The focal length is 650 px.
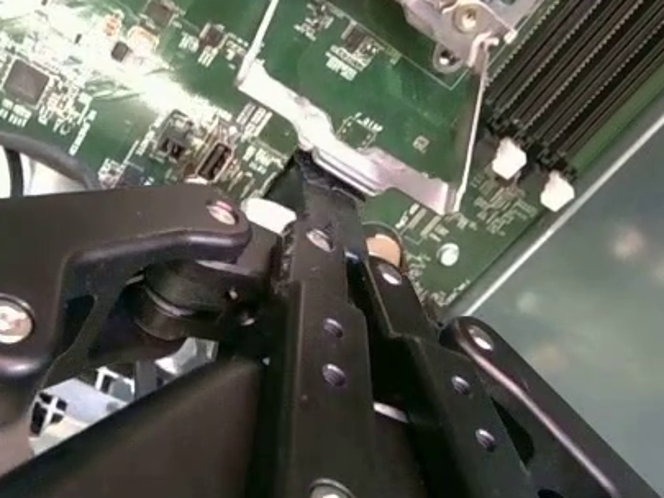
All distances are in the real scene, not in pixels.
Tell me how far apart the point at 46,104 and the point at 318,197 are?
0.094 meters

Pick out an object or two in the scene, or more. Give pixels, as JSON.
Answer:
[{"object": "cpu cover", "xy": [402, 167]}]

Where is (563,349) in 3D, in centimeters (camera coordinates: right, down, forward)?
(7.9, 3.5, 23.4)

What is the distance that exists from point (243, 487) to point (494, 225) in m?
0.175

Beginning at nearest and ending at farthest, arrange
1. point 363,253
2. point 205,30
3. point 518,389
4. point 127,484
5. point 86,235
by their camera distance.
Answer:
1. point 127,484
2. point 86,235
3. point 518,389
4. point 363,253
5. point 205,30

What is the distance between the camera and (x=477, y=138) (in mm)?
196

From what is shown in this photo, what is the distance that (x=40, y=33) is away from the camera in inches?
6.89

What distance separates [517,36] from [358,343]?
0.132m

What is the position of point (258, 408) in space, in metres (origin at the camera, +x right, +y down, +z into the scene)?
(-0.009, 0.020, 0.080)

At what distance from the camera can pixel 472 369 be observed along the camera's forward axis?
10.6 cm

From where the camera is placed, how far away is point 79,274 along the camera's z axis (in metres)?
0.083

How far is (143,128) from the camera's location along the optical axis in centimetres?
19.4

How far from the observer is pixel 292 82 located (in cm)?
19.2

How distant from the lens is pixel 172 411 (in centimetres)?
7.2

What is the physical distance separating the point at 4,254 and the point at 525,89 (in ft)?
0.543

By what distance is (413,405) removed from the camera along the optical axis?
9.4cm

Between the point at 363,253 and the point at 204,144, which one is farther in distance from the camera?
the point at 204,144

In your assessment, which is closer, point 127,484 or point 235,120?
point 127,484
